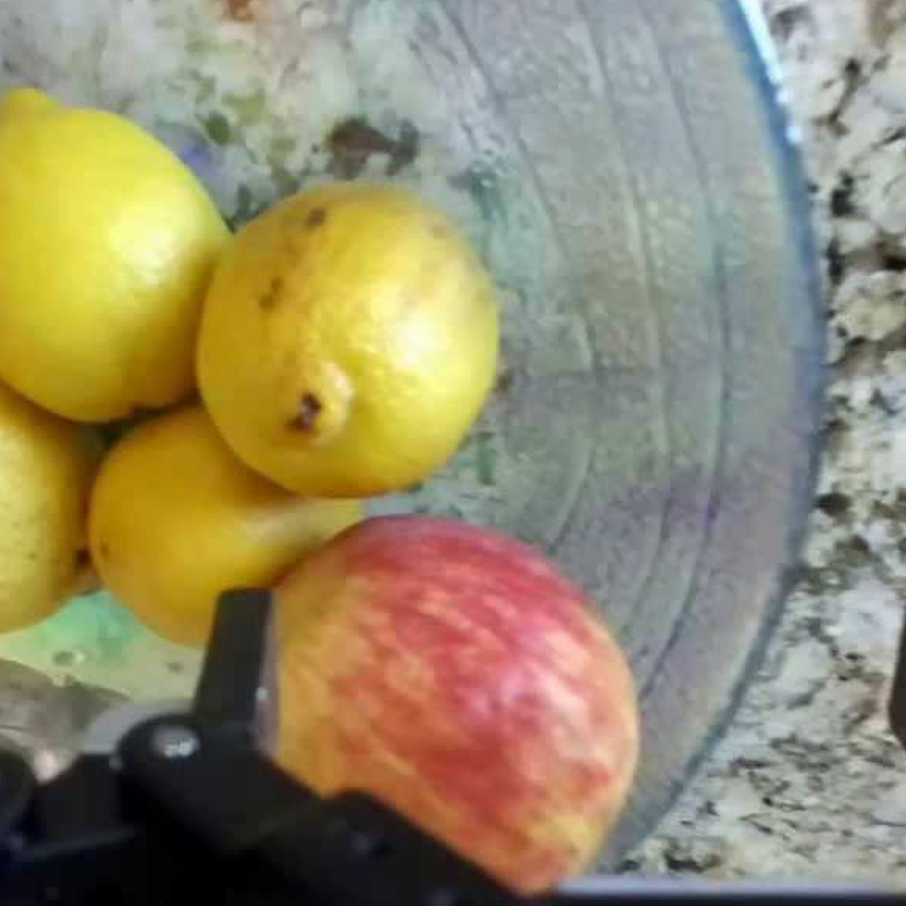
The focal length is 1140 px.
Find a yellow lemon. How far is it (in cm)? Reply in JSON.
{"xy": [346, 332], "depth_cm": 19.6}
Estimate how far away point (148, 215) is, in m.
0.220
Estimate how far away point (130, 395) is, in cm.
23.5
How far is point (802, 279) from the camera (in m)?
0.176
